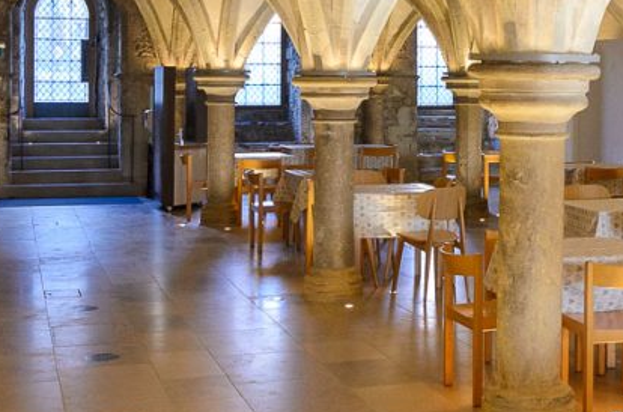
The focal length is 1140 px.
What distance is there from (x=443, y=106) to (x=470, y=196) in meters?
6.29

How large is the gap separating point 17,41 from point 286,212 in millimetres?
10792

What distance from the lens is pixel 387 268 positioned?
32.4 feet

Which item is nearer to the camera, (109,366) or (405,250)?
(109,366)

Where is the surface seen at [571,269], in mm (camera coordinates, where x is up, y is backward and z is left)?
(-330, -5802, -1330)

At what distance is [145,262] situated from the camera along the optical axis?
1052 cm

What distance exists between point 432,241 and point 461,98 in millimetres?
6228

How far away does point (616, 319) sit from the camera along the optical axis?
18.4 feet

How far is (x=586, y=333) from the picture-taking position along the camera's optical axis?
531cm

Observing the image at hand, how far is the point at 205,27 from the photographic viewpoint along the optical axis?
44.9 feet

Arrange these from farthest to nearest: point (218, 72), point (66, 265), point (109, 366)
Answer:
1. point (218, 72)
2. point (66, 265)
3. point (109, 366)

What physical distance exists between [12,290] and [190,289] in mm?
1376

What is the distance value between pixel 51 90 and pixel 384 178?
11.9 metres

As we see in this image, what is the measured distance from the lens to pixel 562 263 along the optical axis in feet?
17.8

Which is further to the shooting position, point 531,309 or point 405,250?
point 405,250

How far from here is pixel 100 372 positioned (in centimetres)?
654

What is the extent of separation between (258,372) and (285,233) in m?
5.26

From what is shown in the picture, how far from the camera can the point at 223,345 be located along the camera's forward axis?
23.4ft

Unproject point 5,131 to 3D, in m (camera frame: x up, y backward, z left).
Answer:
(1.16, -17.90, 4.61)

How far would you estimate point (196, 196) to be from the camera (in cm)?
1526

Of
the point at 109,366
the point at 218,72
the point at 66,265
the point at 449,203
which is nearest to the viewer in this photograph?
the point at 109,366

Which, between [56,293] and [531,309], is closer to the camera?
[531,309]

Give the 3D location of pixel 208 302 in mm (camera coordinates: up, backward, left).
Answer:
(-690, -8496, 730)
